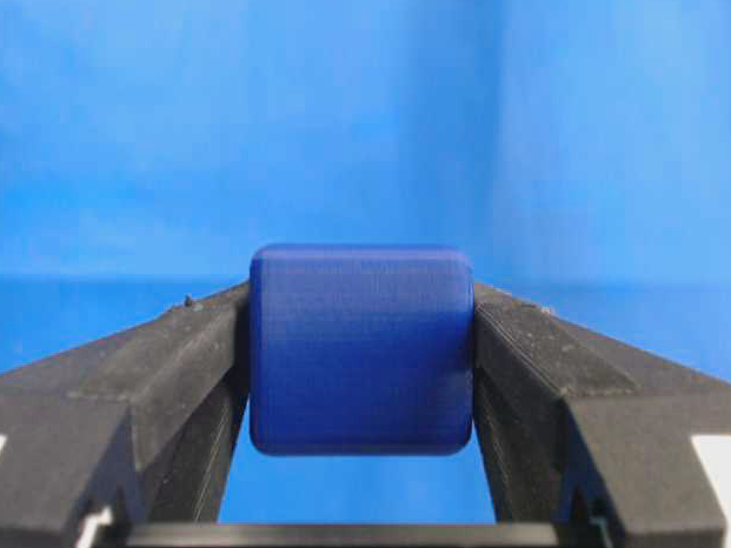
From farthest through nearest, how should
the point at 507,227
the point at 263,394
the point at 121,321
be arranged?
the point at 507,227 → the point at 121,321 → the point at 263,394

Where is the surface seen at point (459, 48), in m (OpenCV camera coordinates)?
(0.058, -0.138, 0.459)

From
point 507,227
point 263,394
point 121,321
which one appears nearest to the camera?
point 263,394

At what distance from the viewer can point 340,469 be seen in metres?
0.381

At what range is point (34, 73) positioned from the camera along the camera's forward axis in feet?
1.418

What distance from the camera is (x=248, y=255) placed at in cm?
41.2

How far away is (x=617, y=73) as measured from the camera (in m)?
0.463

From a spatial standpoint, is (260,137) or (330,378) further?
(260,137)

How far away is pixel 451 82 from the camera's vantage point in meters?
0.452

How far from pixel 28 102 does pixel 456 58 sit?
0.833 feet

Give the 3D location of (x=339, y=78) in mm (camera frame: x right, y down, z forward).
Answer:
(-15, -117, 447)

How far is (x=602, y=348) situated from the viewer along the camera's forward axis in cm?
11.3

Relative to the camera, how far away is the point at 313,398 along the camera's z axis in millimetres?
141

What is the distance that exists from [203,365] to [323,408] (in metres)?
0.027

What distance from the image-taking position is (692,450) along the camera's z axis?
0.291ft

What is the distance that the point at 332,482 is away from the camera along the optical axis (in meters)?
0.379

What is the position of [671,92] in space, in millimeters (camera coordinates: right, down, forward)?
(188, -112, 462)

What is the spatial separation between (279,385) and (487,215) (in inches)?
12.07

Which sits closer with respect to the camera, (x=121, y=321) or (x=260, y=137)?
(x=121, y=321)

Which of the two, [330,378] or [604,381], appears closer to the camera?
[604,381]

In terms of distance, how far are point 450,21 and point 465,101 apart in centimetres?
5.5

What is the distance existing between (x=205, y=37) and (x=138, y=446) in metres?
0.390

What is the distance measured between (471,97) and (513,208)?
7.4cm
